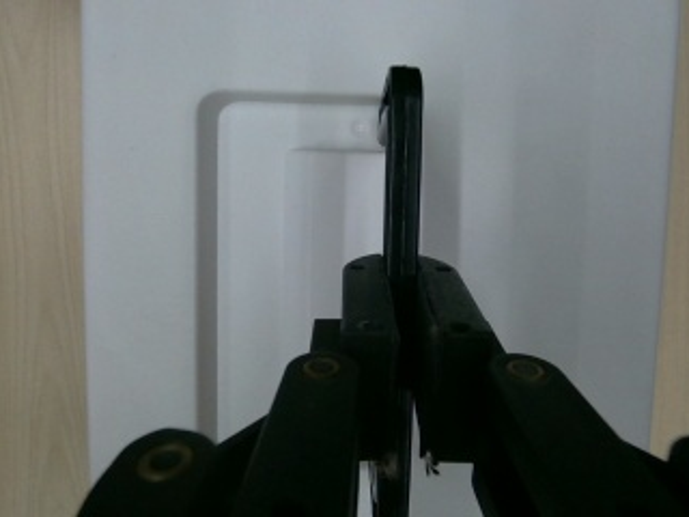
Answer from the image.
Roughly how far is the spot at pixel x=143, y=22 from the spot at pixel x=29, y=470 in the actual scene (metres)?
0.275
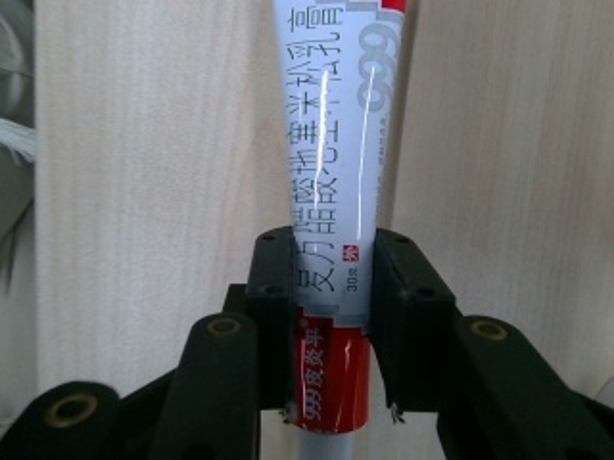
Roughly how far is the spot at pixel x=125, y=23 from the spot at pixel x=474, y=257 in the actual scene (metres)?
0.123
